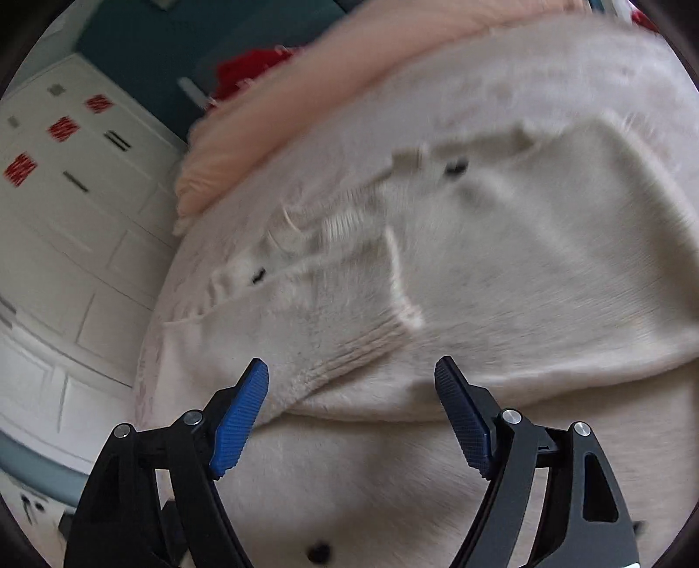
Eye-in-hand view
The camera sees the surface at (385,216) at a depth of 20.0cm.
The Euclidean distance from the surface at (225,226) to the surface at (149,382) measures 31.8cm.
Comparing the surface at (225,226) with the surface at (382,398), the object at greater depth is the surface at (225,226).
